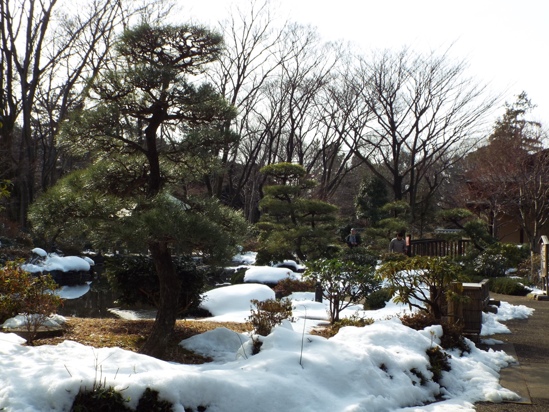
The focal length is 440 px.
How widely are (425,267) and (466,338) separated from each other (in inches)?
49.1

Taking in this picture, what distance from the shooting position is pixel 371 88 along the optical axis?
23.4 metres

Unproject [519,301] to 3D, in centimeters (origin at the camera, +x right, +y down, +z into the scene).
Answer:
(581, 227, 1045)

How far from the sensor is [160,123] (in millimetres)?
5402

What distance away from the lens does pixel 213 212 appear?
5.14m

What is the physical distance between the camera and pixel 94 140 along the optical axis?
518cm

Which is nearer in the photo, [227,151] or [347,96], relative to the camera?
[227,151]

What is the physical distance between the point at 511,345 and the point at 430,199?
2180 centimetres

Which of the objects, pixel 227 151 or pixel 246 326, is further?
pixel 246 326

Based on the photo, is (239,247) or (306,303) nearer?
(239,247)

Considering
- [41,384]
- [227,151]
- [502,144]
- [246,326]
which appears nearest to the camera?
[41,384]

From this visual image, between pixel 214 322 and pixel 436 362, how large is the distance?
3937 millimetres

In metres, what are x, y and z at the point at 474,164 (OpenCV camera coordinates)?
(11.89, -2.47, 26.19)

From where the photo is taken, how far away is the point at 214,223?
479cm

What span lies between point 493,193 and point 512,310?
11424 millimetres

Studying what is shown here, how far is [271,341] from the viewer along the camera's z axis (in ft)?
15.3

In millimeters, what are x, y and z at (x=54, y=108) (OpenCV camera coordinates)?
(-10607, -4701, 21312)

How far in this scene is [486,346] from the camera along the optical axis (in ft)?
19.7

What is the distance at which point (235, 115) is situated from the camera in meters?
5.51

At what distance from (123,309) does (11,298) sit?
18.1 ft

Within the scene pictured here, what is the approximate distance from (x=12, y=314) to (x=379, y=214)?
23.2m

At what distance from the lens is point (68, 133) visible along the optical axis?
4.95 metres

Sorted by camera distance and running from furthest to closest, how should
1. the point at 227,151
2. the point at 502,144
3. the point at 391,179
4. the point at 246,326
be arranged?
the point at 391,179 > the point at 502,144 > the point at 246,326 > the point at 227,151
